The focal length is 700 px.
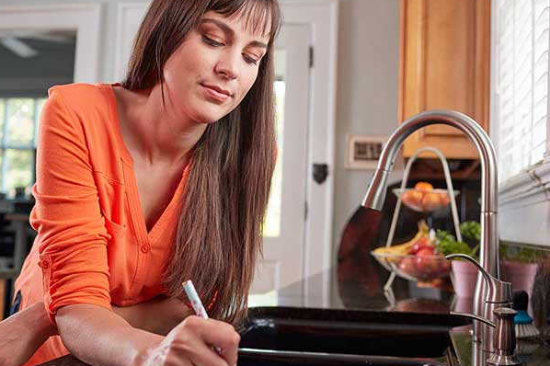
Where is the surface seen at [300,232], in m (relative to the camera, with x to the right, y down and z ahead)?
(0.13, 0.26, 3.66)

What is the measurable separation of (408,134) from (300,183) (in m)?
2.48

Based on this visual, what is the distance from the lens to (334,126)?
3.66 metres

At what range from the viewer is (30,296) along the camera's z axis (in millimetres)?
1262

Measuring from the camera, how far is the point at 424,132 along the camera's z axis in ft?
9.40

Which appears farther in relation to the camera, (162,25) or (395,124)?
(395,124)

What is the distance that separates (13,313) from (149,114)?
1.62ft

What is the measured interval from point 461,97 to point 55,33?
2.51 m

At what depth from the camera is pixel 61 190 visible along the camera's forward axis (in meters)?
1.02

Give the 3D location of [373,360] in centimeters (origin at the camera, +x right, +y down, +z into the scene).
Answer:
(16, 28, 110)

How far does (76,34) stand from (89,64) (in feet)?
0.83

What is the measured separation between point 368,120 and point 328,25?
561 millimetres

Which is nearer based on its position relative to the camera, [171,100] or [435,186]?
[171,100]

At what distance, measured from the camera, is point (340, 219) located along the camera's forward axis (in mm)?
3641

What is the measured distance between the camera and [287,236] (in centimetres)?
367

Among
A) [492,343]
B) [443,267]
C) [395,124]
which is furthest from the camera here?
[395,124]

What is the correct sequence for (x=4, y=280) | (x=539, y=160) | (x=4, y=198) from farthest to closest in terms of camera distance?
(x=4, y=198) > (x=4, y=280) > (x=539, y=160)

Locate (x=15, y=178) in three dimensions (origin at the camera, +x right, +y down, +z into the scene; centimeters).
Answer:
(-323, -5, 878)

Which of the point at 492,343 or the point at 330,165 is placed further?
the point at 330,165

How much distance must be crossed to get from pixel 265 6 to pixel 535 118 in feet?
2.46

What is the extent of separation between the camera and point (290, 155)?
370cm

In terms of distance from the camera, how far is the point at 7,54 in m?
8.87

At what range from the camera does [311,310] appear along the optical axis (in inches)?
58.1
